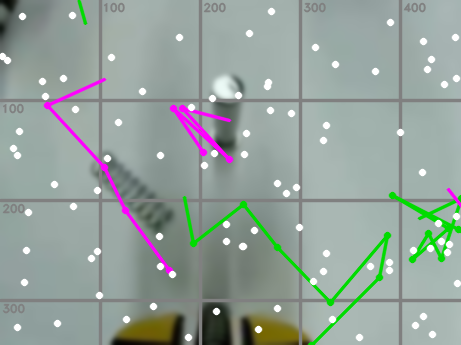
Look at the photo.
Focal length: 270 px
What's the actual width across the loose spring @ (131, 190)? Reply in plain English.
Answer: I'd say 1.9 cm.
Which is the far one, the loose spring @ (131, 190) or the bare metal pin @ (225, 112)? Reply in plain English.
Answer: The loose spring is farther.
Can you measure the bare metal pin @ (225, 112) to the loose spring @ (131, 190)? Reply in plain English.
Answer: approx 7.5 cm
